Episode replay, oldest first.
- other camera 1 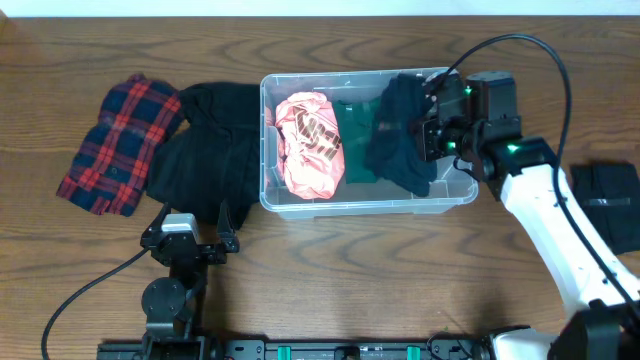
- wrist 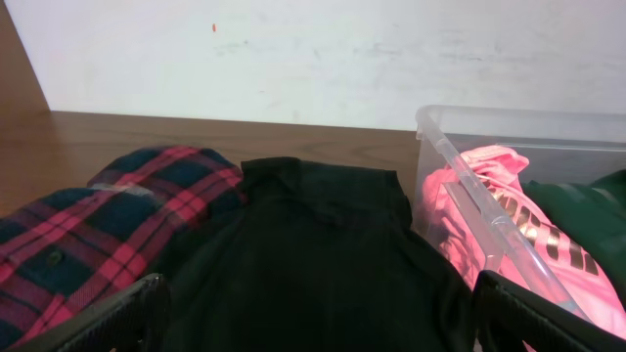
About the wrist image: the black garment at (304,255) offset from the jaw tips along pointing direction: 6 inches.
